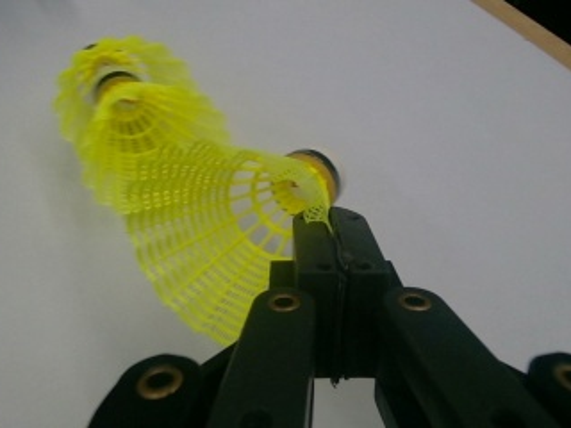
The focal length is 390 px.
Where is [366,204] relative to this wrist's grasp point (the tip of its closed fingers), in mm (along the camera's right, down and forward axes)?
(34, -12, 103)

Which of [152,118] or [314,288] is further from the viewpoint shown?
[152,118]

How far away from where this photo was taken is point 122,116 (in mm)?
178

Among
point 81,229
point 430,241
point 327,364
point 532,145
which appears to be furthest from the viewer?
point 532,145

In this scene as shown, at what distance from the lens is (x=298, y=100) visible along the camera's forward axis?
0.840 ft

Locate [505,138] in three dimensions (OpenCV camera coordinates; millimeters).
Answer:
(156, -54, 270)

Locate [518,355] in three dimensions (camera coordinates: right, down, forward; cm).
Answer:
(10.9, 6.6, 17.8)

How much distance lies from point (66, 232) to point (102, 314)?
0.045 metres

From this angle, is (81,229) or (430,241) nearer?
(81,229)

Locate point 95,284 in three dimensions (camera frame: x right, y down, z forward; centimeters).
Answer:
(-8.1, 3.0, 16.7)

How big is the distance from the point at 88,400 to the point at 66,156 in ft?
0.399

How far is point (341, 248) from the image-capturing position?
9.1 cm

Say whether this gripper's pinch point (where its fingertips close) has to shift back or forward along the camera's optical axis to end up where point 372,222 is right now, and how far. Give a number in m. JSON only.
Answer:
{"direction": "forward", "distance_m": 0.096}

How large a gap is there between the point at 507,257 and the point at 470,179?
5.5cm

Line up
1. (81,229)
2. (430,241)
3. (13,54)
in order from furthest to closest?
(13,54)
(430,241)
(81,229)

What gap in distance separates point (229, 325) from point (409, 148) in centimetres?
16.5

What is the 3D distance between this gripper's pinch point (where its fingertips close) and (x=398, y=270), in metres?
0.096

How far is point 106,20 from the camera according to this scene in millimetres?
271

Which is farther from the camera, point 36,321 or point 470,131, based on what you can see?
point 470,131

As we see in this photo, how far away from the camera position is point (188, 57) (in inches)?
10.35

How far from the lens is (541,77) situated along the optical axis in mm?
325

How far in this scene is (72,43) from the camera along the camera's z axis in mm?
252

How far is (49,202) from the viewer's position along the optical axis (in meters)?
0.185

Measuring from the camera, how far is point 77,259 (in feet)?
0.564

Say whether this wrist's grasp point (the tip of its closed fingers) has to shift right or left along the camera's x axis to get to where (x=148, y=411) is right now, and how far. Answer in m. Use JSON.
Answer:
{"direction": "left", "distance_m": 0.029}

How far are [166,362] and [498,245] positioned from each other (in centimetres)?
20.6
